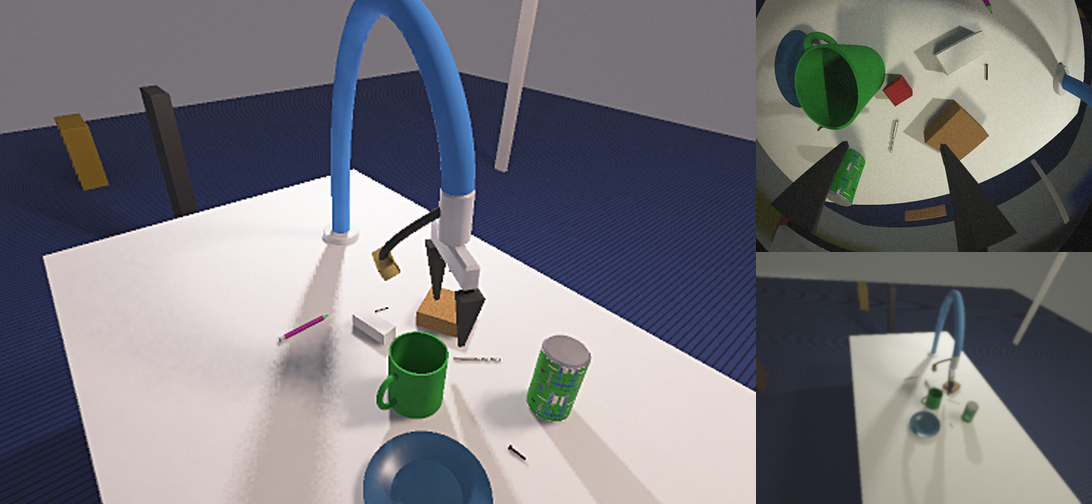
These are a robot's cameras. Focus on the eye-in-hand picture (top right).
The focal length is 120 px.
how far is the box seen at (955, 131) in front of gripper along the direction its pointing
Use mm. 55 millimeters from the fingertips.
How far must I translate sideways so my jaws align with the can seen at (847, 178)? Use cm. Just about 10.2 centimeters to the left.
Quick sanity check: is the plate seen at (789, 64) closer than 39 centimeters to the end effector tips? Yep
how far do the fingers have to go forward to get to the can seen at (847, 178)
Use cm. 1.4 centimeters from the fingertips.
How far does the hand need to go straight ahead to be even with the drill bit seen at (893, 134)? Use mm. About 84 millimeters.
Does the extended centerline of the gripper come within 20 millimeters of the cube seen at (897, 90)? Nope
